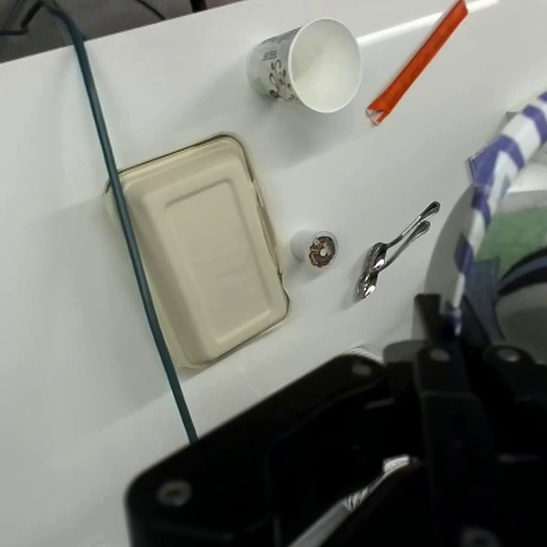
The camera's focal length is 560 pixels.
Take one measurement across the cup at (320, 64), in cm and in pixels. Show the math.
Real size ≈ 11.5 cm
Endpoints: (258, 44), (360, 77)
Size in the image = √((360 − 258)² + (77 − 44)²) = 107 px
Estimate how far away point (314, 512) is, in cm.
11.0
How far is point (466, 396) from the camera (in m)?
0.104
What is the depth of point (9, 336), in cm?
54.3
